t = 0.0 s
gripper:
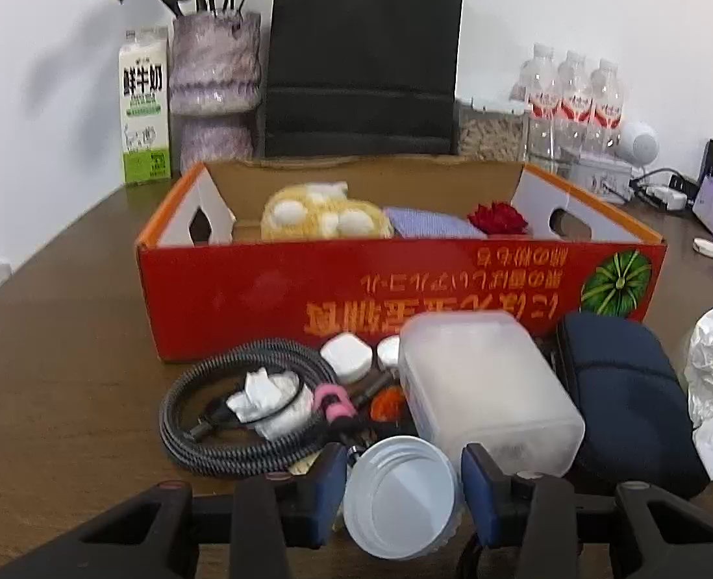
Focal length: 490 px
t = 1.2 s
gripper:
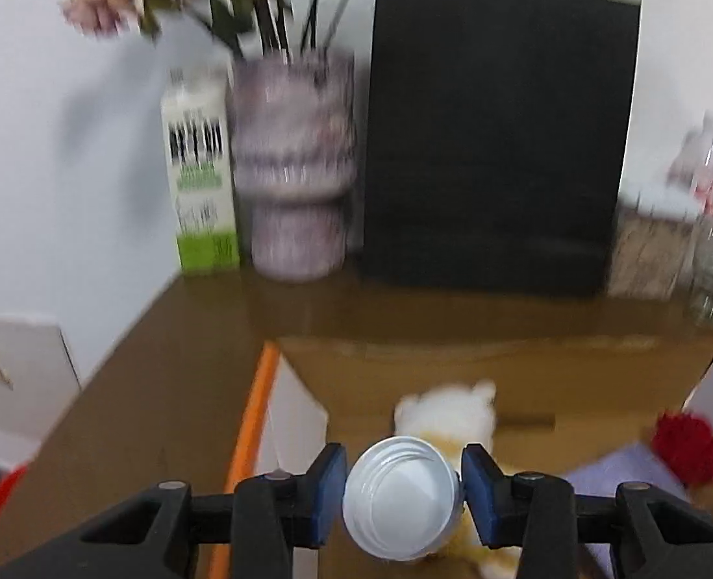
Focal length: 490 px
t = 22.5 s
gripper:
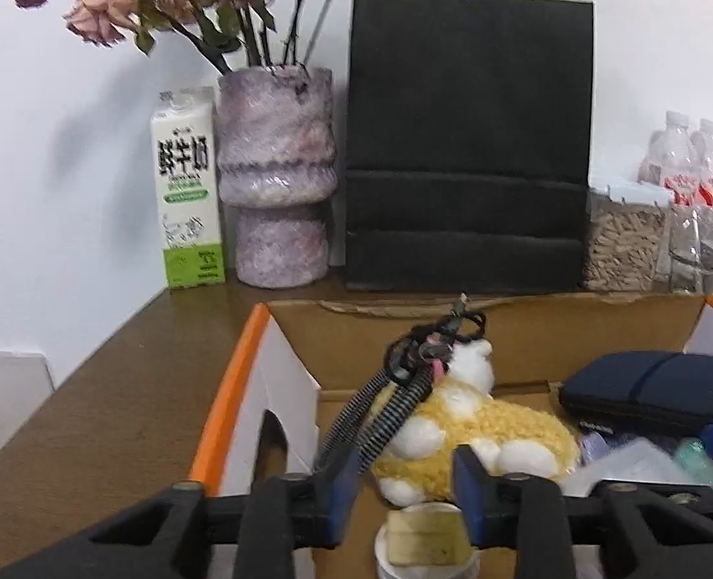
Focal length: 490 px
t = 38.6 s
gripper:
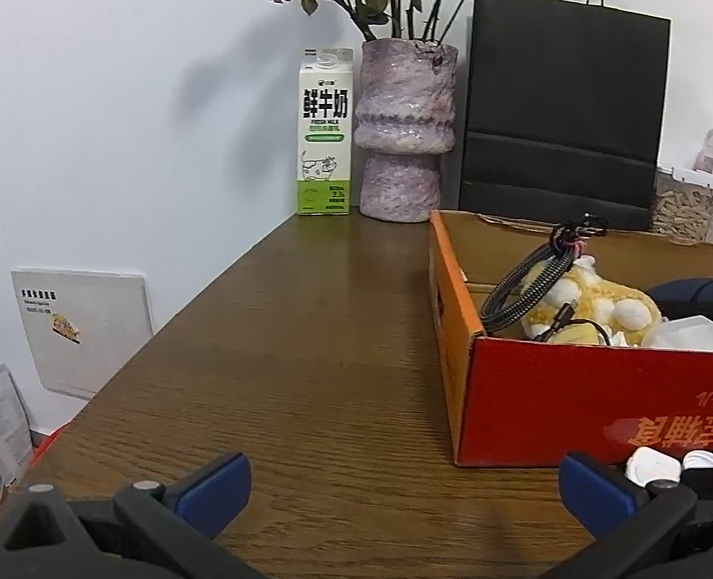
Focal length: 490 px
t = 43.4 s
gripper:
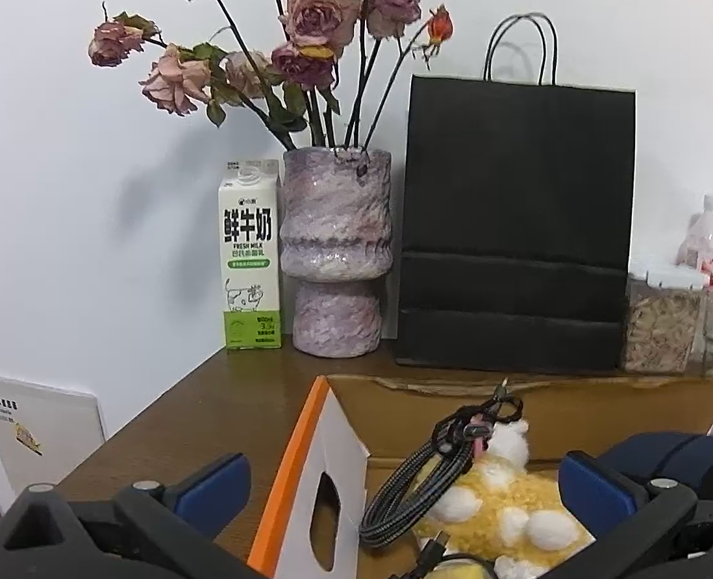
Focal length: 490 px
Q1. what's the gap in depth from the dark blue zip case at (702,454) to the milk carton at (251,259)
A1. 361mm

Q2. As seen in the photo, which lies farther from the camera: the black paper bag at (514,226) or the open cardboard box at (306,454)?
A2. The black paper bag

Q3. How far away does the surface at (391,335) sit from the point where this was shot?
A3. 626mm

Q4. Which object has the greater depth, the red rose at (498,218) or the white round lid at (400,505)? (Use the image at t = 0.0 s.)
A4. The red rose

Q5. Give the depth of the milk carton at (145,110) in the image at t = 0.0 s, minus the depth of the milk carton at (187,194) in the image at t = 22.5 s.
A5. 98mm

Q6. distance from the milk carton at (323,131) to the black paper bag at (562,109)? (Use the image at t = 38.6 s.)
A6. 310mm

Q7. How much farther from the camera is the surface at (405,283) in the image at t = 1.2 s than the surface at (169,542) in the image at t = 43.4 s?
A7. 439mm

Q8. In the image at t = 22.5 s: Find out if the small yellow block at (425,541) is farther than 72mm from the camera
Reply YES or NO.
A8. YES

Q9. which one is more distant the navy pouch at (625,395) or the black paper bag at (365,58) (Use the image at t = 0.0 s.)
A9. The black paper bag

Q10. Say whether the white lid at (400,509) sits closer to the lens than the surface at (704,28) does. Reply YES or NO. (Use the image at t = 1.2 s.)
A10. YES

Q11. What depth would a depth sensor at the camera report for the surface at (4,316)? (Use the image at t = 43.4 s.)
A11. 827mm

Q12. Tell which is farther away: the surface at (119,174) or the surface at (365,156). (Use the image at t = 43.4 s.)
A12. The surface at (119,174)

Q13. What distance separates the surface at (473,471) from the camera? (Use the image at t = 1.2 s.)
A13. 121mm

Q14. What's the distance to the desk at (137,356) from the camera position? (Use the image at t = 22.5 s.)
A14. 393mm

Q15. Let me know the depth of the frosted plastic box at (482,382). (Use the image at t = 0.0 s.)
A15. 195mm

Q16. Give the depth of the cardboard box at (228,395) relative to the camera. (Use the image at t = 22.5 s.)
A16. 195mm

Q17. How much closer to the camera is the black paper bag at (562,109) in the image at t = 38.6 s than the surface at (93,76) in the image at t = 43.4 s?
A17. 142mm

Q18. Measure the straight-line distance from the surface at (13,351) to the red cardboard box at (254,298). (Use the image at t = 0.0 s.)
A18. 190mm

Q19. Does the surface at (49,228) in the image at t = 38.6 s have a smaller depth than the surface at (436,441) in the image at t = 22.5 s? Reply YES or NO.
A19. NO

